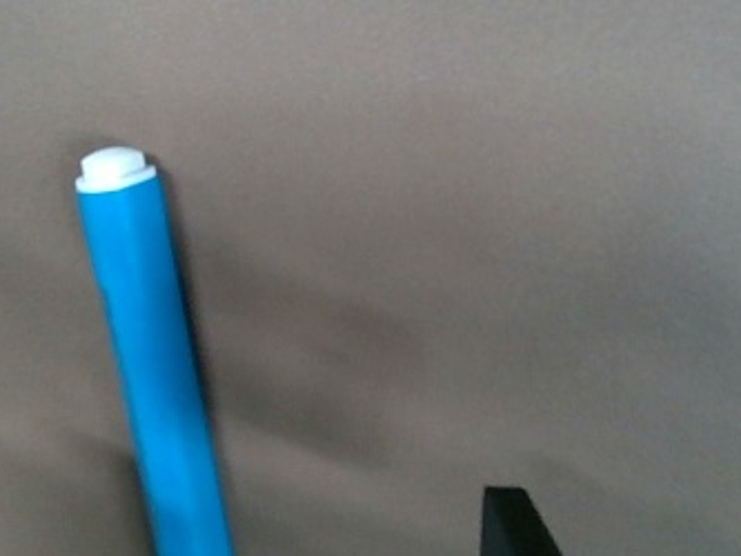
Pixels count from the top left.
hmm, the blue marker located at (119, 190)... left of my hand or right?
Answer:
Left
